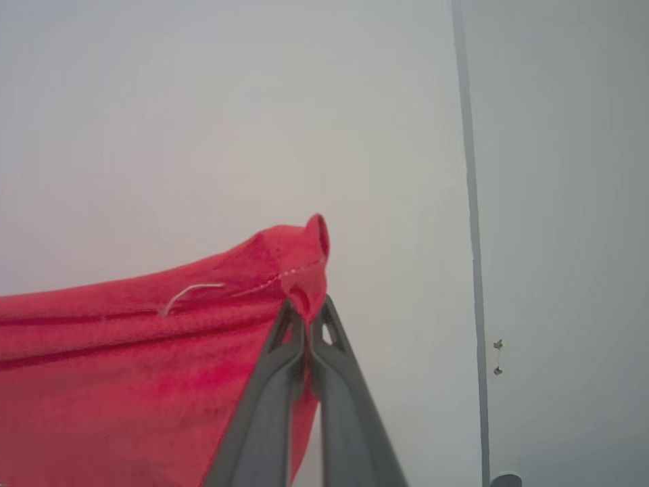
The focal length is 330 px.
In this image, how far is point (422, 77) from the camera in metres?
0.420

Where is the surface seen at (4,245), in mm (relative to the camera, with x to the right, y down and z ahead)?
(-403, 1, 384)

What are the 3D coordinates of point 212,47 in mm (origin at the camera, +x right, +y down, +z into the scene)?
(-131, -229, 393)

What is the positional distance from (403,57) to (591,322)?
1.367 ft

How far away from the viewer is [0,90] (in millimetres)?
370

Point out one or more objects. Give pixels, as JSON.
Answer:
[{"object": "garment", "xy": [75, 366]}]

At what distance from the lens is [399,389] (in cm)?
42.0

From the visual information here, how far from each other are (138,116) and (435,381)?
495 millimetres

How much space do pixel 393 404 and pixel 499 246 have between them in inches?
9.55

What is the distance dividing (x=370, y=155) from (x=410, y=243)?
0.390ft

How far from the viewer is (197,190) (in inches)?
16.15

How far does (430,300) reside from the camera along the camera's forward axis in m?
0.416

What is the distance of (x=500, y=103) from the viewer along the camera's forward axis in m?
0.424

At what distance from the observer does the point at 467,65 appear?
1.392 ft

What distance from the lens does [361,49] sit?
0.409 m
